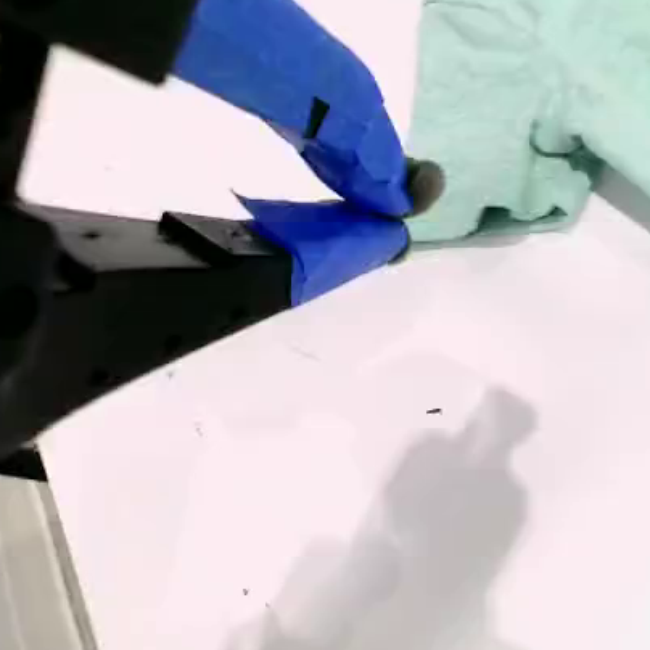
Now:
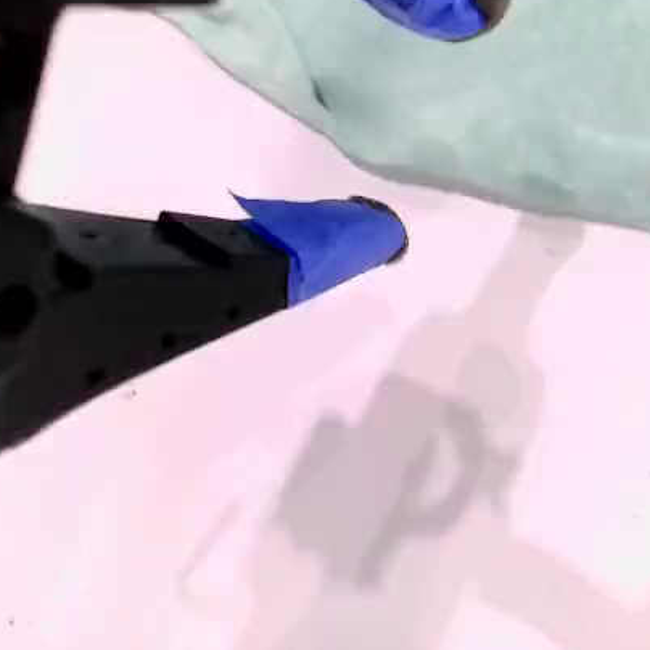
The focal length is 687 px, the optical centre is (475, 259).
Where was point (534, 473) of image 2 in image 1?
out of view
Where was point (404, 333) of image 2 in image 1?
out of view
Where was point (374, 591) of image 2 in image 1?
out of view
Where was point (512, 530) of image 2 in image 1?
out of view
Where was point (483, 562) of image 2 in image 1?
out of view
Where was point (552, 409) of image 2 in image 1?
out of view
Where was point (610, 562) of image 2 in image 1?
out of view
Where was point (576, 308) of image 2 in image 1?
out of view
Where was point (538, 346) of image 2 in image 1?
out of view
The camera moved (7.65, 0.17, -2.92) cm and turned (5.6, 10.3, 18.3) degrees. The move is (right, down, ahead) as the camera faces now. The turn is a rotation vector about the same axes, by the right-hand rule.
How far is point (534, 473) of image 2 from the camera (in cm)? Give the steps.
Match in image 1: out of view, so can't triangulate
Depth: about 15.6 cm
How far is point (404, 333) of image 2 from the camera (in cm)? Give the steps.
Match in image 1: out of view, so can't triangulate
Depth: about 18.4 cm
